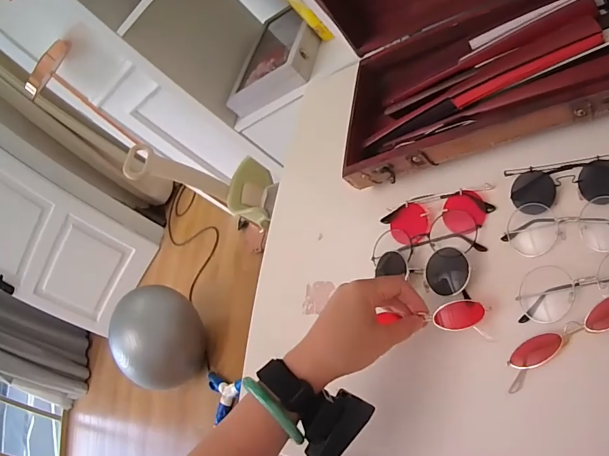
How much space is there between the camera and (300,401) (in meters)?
0.310

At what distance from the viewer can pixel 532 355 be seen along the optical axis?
30.0cm

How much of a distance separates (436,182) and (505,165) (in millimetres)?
87

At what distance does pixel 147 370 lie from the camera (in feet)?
5.031

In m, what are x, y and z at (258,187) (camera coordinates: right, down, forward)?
(-0.172, -0.144, 1.524)

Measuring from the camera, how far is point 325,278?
0.522m

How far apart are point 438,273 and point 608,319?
0.181 metres

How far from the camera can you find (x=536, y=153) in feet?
1.227

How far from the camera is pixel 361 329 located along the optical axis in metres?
0.322

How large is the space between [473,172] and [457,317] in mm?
164

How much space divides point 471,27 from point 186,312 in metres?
1.488

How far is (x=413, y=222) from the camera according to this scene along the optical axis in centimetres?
44.8

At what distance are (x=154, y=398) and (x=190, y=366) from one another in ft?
2.091

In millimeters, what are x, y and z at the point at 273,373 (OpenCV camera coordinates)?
(-29, 115, 325)

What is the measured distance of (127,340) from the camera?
1.542 metres

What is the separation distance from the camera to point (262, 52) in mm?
906

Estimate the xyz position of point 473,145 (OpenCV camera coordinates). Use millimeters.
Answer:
(170, -85, 396)
